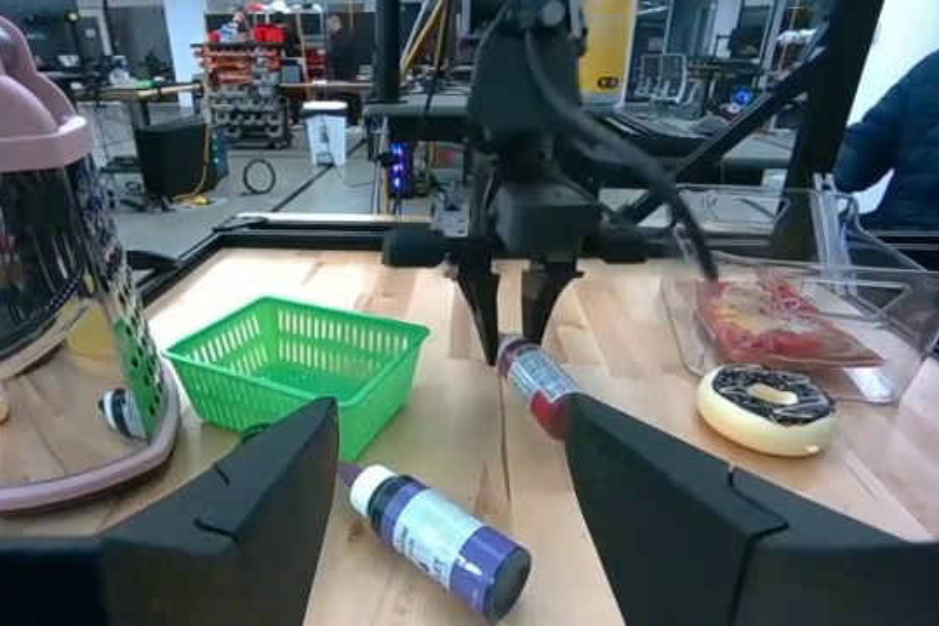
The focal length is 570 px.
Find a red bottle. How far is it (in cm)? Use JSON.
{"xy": [541, 386], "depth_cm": 36.7}
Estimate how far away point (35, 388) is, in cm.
29.4
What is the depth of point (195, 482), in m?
0.070
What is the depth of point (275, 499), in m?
0.069
